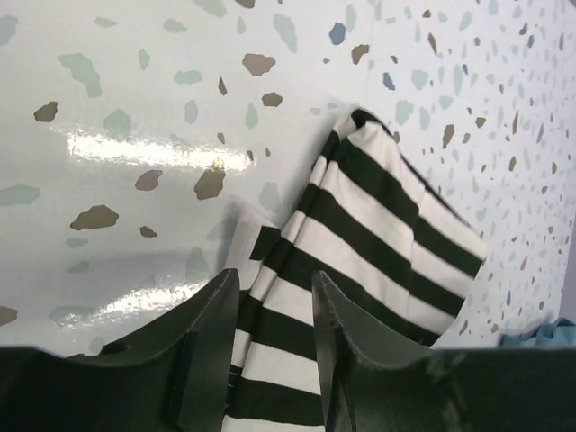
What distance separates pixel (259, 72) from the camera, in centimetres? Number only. 19.6
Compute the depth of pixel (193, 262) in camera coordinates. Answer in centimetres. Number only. 18.8
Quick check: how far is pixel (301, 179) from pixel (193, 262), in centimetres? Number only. 8.3
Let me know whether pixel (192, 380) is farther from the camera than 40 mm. yes
